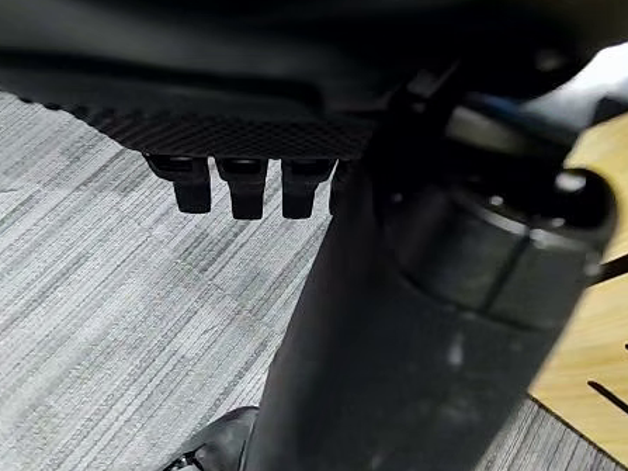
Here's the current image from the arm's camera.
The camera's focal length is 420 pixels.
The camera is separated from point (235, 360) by 24 inches.
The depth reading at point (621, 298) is 15 inches.
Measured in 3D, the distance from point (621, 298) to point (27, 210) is 30 inches.
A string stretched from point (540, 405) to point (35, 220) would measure 33 inches.
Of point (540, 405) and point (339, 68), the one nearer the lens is point (339, 68).
